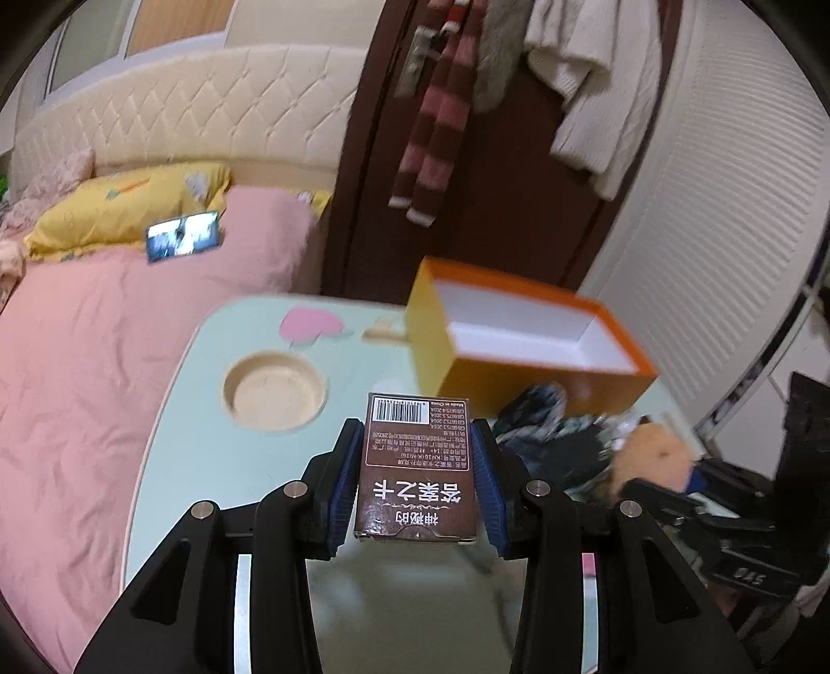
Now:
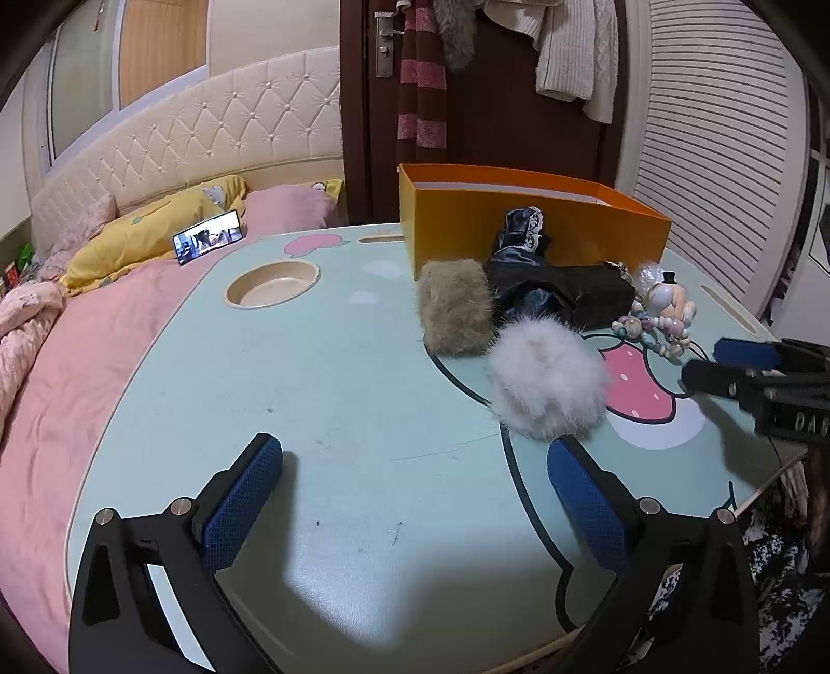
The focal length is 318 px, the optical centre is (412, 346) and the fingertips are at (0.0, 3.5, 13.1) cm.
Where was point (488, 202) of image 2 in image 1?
[518, 372]
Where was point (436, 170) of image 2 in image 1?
[459, 277]
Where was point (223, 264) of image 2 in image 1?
[213, 327]
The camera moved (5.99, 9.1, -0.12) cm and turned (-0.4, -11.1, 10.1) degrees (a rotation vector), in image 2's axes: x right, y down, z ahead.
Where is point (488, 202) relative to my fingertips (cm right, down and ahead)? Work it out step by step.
In image 1: (518, 372)
Lens distortion: too large to triangulate
Estimated depth ≈ 18.7 cm
Right of the camera ≈ 5.0 cm
Down from the camera ≈ -9.4 cm
Offset = (right, down, depth) - fingertips = (5.0, -9.4, 18.7) - (0.0, 3.5, 13.1) = (5.0, -12.9, 5.6) cm
Between the fingers? no
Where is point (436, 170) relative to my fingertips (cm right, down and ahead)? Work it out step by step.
In image 1: (459, 277)
Lens distortion: too large to triangulate
Estimated depth ≈ 28.1 cm
Right of the camera ≈ 2.4 cm
Down from the camera ≈ -17.6 cm
Offset = (right, down, depth) - fingertips = (2.4, -17.6, 28.1) - (0.0, 3.5, 13.1) = (2.4, -21.1, 15.0) cm
Between the fingers? no
